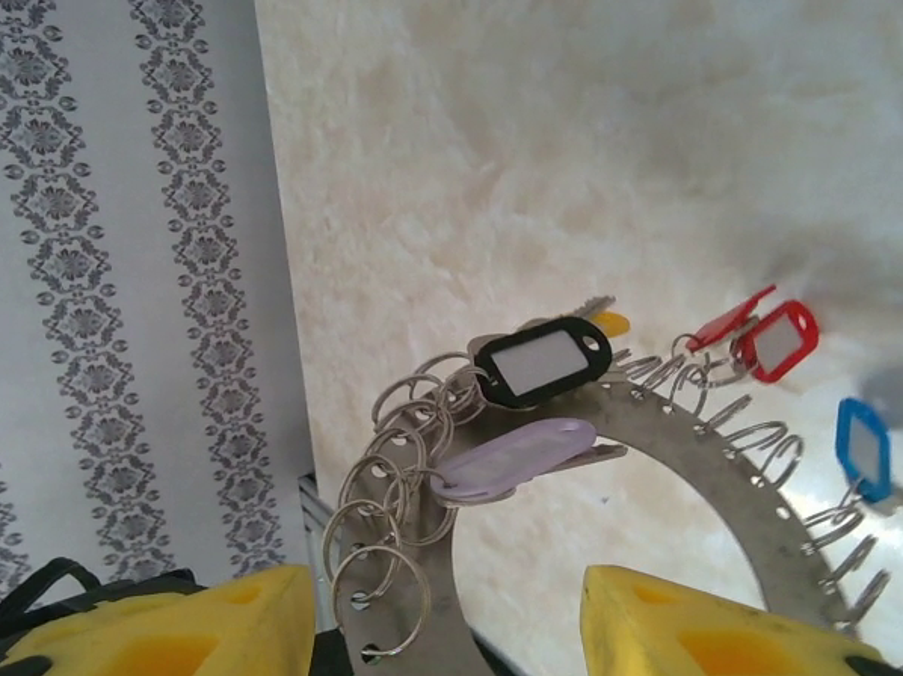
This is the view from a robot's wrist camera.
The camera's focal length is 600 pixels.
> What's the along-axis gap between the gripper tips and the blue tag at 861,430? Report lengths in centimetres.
12.1
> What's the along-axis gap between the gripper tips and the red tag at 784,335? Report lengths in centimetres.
15.1
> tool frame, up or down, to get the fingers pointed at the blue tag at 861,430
down
